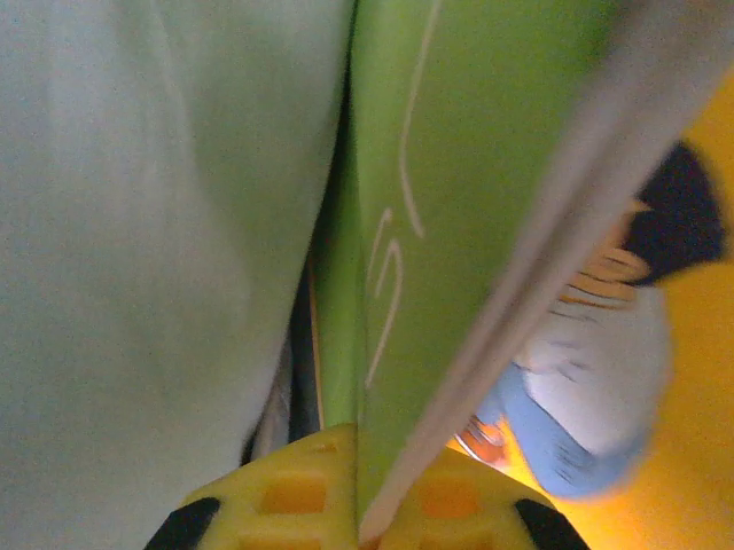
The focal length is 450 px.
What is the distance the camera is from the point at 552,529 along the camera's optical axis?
0.056 metres

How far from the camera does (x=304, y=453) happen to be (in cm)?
7.8

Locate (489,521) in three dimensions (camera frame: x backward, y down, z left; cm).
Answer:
(-5.9, 3.3, -1.6)

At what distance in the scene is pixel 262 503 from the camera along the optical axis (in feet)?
0.216

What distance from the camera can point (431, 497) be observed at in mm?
71

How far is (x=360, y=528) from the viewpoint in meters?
0.061

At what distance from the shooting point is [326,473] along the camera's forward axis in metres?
0.071

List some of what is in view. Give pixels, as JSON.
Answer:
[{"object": "orange book", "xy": [688, 378]}]

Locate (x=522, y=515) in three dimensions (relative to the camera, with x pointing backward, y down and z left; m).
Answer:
(-0.060, 0.032, -0.021)

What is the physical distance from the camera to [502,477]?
7.0 cm

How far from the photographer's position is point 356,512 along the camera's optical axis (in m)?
0.061
